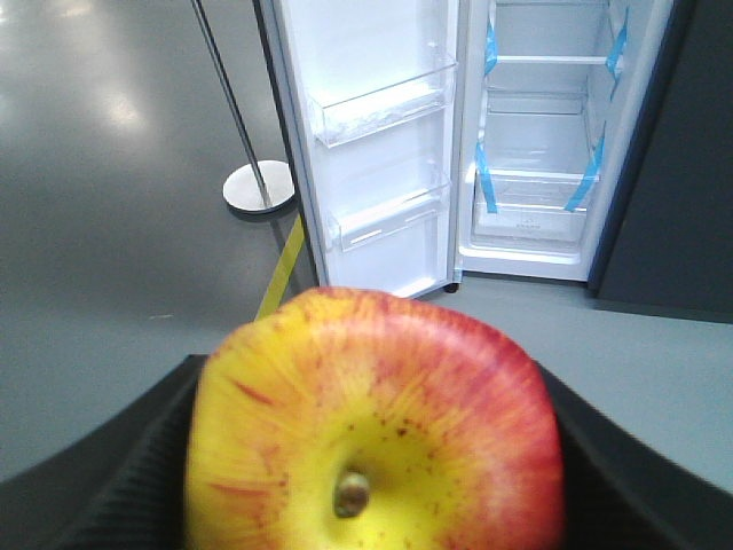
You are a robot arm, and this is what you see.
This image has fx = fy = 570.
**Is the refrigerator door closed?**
No, the refrigerator door is open.

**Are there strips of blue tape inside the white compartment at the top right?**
Yes, there are.

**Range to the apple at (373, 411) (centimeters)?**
Around 9 cm

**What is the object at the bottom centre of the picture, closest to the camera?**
It is a red and yellow apple.

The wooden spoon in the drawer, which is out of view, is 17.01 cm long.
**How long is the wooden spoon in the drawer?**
17.01 cm

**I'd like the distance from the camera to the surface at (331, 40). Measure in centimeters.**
Around 96 cm

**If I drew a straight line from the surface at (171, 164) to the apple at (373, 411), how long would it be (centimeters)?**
Around 228 cm

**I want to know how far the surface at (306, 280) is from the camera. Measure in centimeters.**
Around 170 cm

